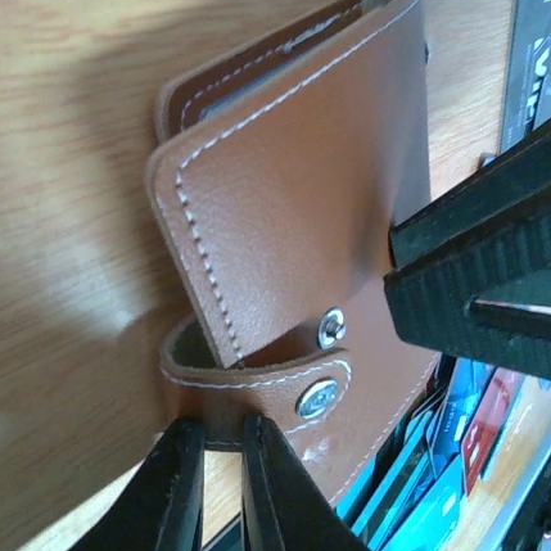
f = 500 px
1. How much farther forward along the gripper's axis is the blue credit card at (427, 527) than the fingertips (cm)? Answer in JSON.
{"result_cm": 7.2}
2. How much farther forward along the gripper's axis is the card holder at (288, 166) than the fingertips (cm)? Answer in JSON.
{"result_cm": 0.9}
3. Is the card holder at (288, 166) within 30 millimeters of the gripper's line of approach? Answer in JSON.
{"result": false}
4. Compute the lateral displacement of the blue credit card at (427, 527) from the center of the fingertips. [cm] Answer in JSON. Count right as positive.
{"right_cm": 8.6}
